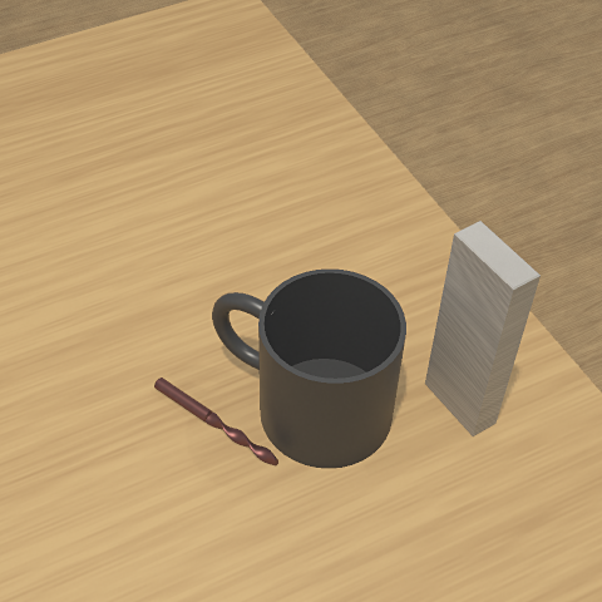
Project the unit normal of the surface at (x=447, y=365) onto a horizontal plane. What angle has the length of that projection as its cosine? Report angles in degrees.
0 deg

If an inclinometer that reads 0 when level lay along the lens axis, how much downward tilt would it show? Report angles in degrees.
50 deg

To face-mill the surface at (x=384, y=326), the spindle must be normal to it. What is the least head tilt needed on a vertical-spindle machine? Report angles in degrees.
90 deg

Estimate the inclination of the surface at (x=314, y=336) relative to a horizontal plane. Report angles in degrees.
90 deg

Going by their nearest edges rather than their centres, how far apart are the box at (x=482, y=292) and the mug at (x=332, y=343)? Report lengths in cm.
2.4cm

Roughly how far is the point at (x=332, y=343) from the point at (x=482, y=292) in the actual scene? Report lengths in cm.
11.9cm

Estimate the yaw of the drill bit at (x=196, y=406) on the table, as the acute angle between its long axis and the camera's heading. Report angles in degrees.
55 deg

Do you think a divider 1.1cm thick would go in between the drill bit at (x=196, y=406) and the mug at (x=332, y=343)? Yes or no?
no

